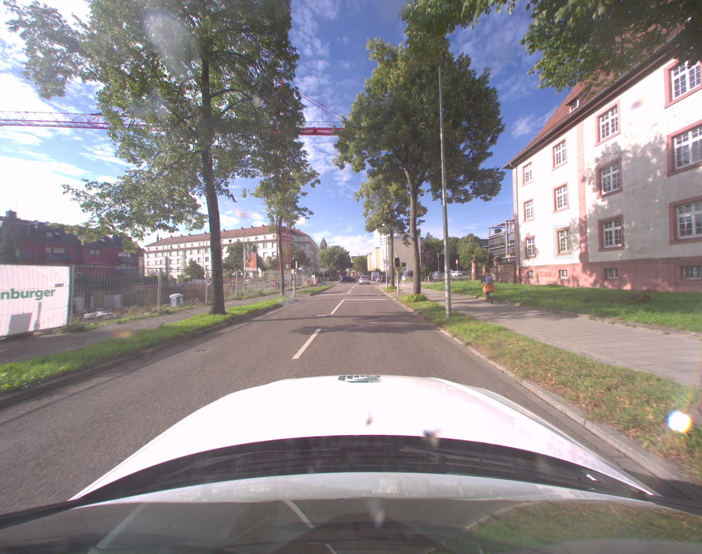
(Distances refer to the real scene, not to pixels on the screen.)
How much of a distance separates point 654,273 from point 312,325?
58.0 feet

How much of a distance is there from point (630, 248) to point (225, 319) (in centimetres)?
2115

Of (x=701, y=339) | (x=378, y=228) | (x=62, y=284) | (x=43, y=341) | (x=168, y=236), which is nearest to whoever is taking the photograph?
(x=701, y=339)

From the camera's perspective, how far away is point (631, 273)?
14779 millimetres

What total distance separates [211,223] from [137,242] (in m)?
2.41

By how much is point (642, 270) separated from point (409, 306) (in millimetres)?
13070

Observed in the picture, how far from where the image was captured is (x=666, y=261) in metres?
13.0

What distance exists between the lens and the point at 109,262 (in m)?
57.2

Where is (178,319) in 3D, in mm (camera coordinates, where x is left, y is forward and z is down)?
(6807, 10081, 1684)

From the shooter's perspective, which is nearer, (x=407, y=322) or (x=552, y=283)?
(x=407, y=322)

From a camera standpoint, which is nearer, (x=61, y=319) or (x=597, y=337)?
(x=597, y=337)

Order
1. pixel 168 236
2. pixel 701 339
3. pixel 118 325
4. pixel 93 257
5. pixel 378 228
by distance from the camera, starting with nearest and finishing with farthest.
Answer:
pixel 701 339 → pixel 118 325 → pixel 168 236 → pixel 378 228 → pixel 93 257

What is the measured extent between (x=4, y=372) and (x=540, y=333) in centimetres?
1009

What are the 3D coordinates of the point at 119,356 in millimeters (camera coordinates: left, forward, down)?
(4827, 5350, 1636)

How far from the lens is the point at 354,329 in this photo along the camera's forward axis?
308 inches

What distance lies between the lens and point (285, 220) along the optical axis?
56.2 ft

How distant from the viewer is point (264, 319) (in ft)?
34.6

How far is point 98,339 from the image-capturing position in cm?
686

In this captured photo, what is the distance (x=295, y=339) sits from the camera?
22.1ft

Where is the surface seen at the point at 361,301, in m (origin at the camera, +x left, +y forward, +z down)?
(-0.39, 16.99, 1.68)

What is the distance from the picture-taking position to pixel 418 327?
25.9 feet

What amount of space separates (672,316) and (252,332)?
35.8ft

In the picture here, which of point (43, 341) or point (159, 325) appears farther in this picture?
point (159, 325)
